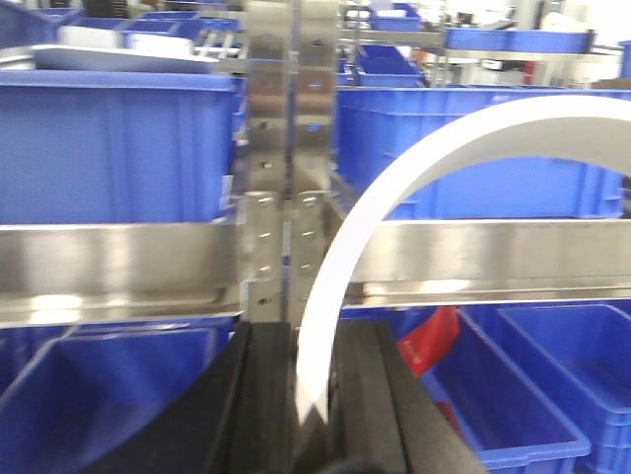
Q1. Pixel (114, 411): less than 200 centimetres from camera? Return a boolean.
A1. true

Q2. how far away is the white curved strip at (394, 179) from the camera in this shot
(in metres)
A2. 0.11 metres

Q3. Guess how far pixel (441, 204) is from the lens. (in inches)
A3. 24 inches

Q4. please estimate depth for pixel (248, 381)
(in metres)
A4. 0.09 metres

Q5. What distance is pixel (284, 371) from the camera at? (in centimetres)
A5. 10 centimetres

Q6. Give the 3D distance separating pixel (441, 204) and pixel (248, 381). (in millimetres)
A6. 551 millimetres

